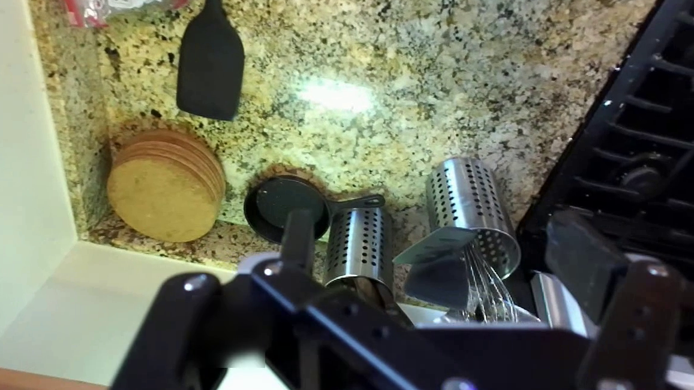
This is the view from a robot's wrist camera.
Could you estimate how far the counter at (444, 54) is from the camera?
62.6 cm from the camera.
How far into the scene is pixel (35, 65), counting from the camera?
The camera is 56.4 cm from pixel (35, 65).
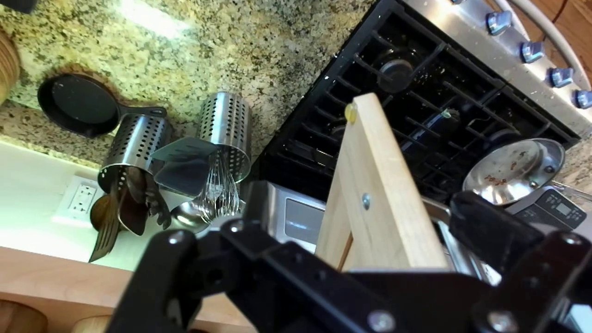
Could you estimate how far the pan at (513, 171) is from the camera?
98.6 cm from the camera.
How far into the scene is the stove at (393, 74), counting from the camera?
The camera is 76.3 cm from the stove at (393, 74).
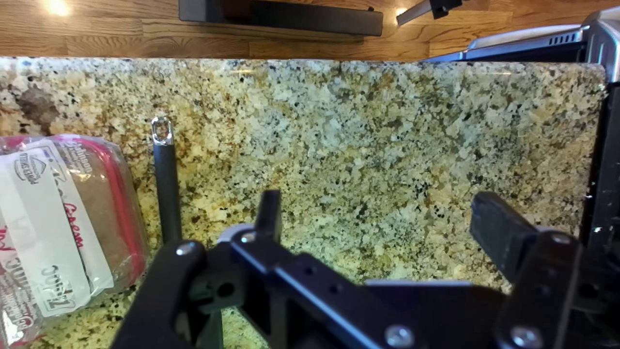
Could you estimate how far the granite counter at (363, 121) is from the camera?
42.7 cm from the camera.
How far into the scene is the plastic bag at (97, 214), counting from the camera?
The camera is 34.5 cm from the plastic bag at (97, 214).
